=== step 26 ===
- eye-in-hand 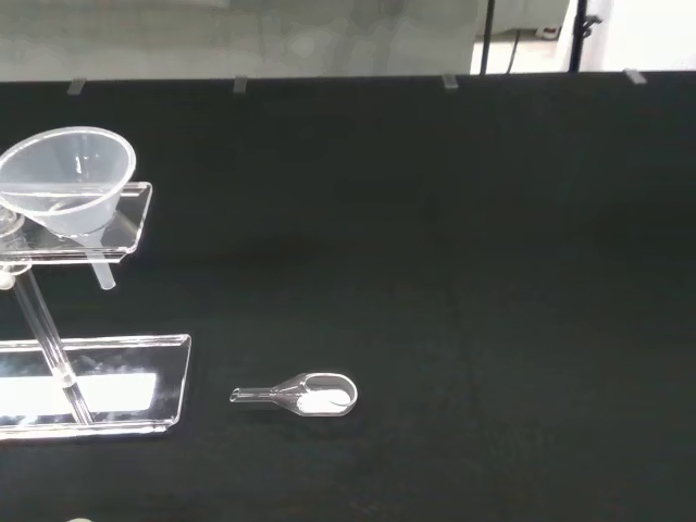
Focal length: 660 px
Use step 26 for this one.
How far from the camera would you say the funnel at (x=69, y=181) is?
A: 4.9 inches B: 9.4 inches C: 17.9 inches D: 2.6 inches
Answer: C
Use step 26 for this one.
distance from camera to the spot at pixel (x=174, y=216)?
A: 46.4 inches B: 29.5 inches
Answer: B
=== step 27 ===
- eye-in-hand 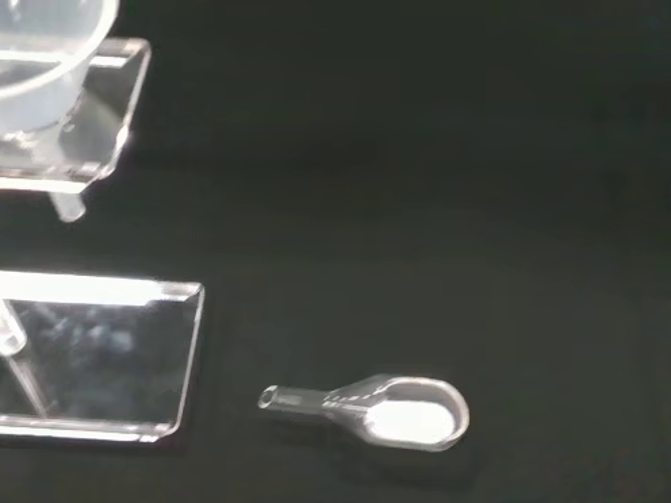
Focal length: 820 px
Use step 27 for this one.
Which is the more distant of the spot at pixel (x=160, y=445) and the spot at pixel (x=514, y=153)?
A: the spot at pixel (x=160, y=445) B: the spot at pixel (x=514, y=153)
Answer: B
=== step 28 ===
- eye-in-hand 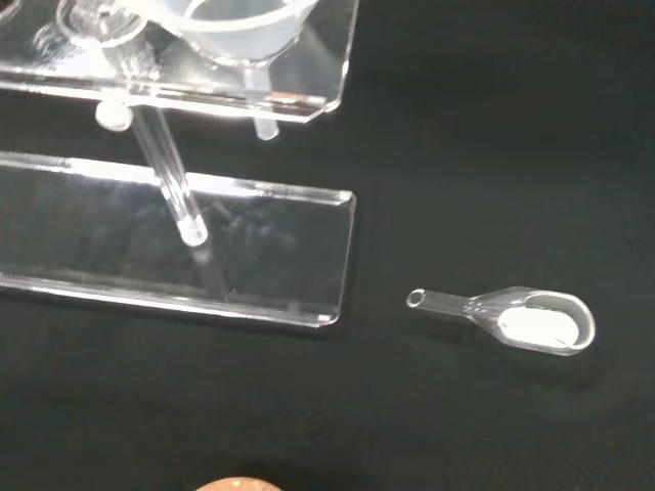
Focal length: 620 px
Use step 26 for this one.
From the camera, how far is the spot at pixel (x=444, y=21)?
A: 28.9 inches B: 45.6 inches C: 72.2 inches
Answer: B
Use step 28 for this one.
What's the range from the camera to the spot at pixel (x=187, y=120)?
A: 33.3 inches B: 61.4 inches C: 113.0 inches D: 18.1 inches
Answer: D
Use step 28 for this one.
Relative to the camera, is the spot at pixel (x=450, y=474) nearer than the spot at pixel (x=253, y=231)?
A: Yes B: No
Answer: A
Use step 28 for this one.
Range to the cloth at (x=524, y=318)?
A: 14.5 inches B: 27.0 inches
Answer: A
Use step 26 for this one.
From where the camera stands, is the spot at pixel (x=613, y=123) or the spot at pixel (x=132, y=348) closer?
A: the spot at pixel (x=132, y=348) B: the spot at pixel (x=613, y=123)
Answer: A
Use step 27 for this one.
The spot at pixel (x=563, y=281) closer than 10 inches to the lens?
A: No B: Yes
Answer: A
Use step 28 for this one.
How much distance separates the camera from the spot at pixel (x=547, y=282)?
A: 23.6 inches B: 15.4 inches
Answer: B
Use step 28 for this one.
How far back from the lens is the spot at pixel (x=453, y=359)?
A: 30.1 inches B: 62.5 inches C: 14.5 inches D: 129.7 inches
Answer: C
